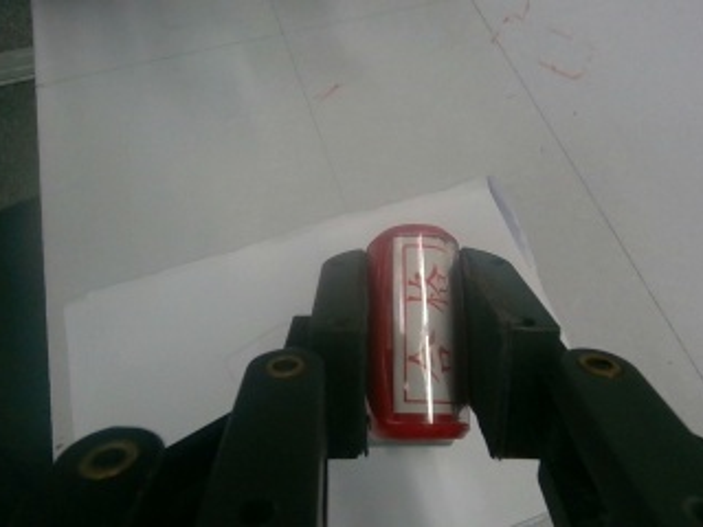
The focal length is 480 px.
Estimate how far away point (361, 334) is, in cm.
7.7
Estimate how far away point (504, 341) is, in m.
0.074
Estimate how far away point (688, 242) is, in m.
0.175
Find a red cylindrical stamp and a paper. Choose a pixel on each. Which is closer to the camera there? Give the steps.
Red cylindrical stamp: at (414, 354), depth ≈ 9.0 cm
Paper: at (168, 332), depth ≈ 15.2 cm
Comparison: 9.0 < 15.2
Closer to the camera: red cylindrical stamp
